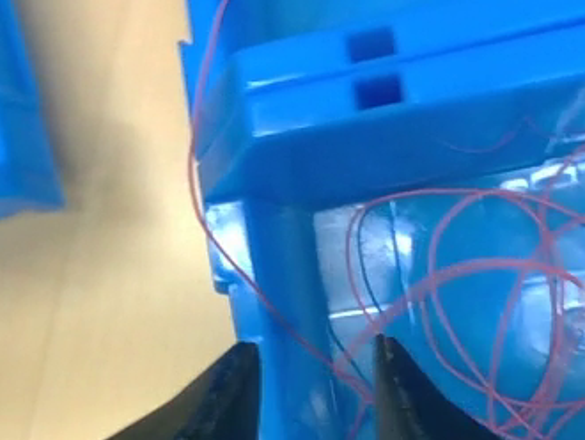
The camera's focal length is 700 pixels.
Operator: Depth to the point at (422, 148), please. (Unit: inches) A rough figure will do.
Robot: 8in or so.
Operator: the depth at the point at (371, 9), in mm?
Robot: It's roughly 276mm from the lens.
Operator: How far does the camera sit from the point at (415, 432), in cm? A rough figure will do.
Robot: 10cm or so.
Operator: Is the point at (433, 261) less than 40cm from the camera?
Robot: yes
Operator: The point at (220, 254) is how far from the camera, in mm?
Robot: About 223mm from the camera.
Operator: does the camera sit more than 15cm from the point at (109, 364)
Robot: yes
